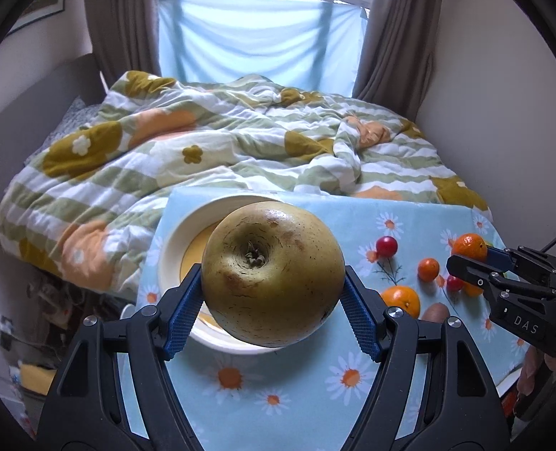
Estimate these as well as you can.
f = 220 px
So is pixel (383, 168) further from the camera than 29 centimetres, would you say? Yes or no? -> yes
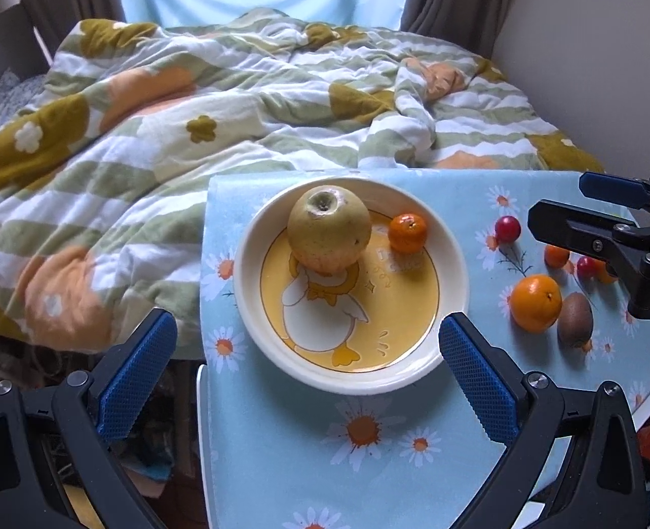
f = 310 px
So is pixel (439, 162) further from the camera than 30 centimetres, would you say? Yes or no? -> yes
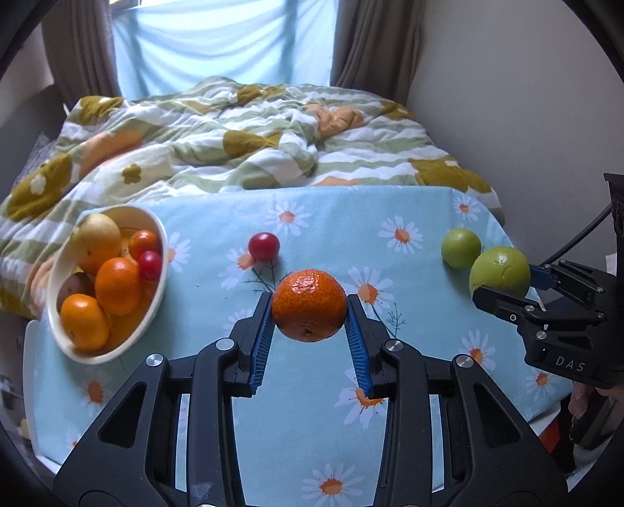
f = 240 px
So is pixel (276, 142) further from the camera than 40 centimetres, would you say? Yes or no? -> yes
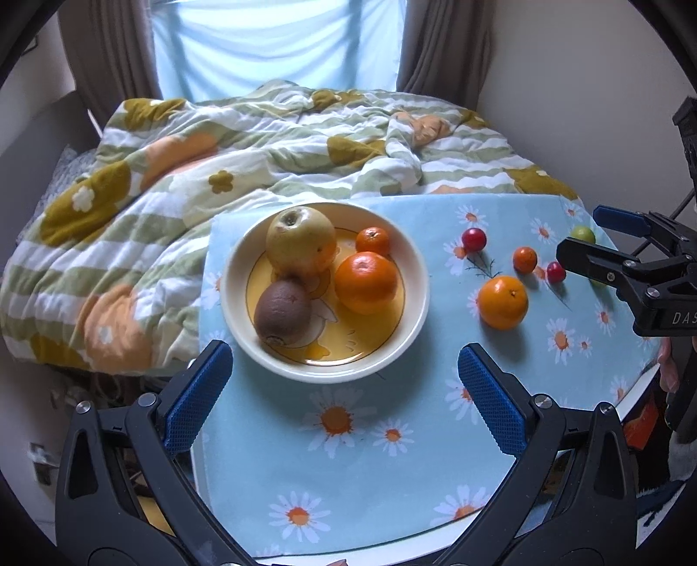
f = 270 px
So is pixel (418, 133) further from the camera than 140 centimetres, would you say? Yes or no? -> no
